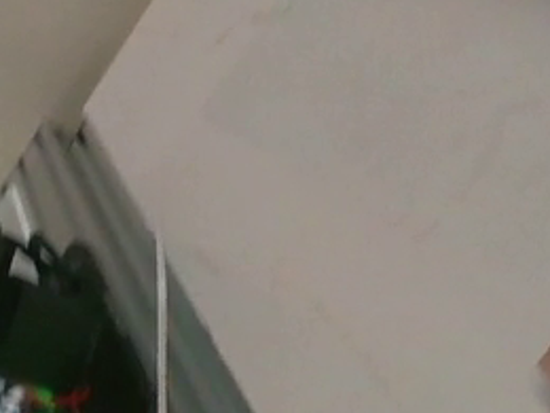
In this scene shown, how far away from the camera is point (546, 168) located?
310mm

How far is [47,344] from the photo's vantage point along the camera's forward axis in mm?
444

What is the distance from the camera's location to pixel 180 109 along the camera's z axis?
1.811 feet

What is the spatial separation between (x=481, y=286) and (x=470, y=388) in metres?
0.037

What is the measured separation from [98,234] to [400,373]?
301 millimetres

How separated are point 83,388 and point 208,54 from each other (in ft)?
0.764

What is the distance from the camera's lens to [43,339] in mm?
441

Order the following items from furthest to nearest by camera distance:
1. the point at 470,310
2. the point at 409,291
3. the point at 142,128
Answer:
1. the point at 142,128
2. the point at 409,291
3. the point at 470,310

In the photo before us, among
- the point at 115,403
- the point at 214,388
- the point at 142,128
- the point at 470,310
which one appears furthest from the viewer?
the point at 142,128

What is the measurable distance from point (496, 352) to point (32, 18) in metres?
0.539

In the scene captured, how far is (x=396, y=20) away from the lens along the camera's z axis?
415 millimetres

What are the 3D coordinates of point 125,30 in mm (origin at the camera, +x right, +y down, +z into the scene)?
(-134, -157, 736)

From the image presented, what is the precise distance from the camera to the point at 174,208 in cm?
49.9

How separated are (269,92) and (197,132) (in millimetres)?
67

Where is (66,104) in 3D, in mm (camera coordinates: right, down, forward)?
(-191, -93, 745)

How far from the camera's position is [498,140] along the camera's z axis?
0.333 metres

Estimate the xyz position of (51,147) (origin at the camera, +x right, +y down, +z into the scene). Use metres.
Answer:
(-0.195, -0.052, 0.709)

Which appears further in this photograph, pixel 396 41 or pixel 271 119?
pixel 271 119

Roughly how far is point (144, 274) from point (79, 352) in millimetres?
63

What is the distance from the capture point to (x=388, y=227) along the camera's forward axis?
1.167ft

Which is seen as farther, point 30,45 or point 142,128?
point 30,45

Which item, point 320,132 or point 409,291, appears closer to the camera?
point 409,291

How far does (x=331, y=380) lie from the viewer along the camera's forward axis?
34.0 cm
